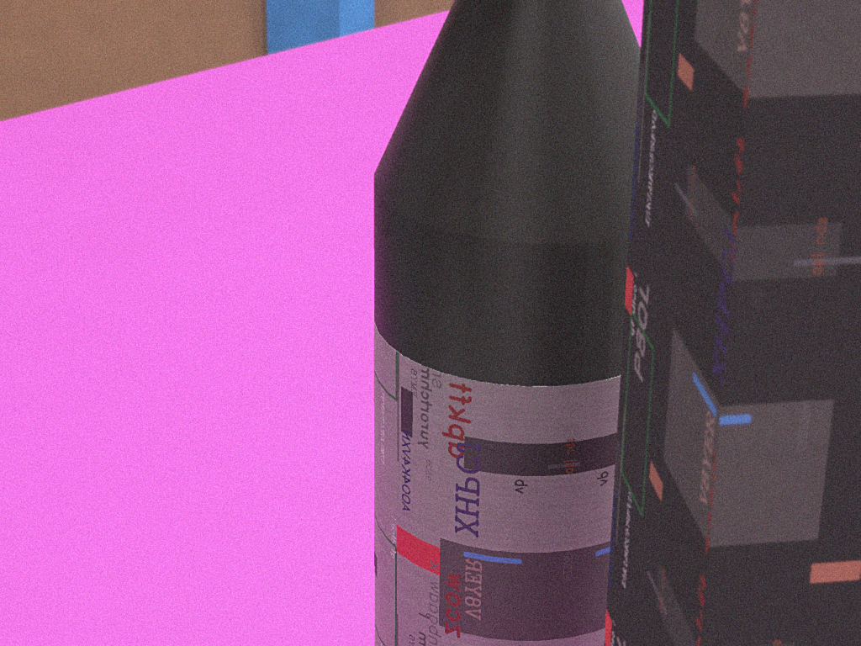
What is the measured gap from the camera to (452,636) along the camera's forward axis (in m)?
0.466

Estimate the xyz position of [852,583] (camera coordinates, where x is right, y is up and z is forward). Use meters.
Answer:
(0.064, -0.039, 0.284)

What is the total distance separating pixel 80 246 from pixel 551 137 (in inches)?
19.75

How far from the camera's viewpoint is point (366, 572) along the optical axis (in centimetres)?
63.2

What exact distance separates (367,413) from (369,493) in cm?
6.1

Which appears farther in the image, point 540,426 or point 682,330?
point 540,426

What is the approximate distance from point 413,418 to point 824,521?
18.1 centimetres

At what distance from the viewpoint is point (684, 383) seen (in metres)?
0.286

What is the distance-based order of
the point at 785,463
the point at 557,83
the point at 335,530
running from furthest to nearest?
the point at 335,530 > the point at 557,83 > the point at 785,463

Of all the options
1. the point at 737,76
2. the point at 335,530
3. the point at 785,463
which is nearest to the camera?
the point at 737,76

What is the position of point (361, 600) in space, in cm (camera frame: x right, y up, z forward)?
(-2.2, -9.1, 61.8)

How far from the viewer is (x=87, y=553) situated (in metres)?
0.641

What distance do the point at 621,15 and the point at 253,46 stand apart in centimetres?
259.7

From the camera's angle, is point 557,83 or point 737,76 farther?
point 557,83

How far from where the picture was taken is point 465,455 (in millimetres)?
442

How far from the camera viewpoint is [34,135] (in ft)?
3.326

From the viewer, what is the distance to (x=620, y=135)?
42.0cm

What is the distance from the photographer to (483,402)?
434 millimetres

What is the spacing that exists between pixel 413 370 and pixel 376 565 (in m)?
0.069

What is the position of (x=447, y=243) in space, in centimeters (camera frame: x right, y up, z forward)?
(0.4, 1.8, 42.2)

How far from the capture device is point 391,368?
45.0 centimetres

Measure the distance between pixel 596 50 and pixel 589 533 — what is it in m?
0.116

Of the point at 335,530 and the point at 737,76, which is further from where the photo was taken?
the point at 335,530
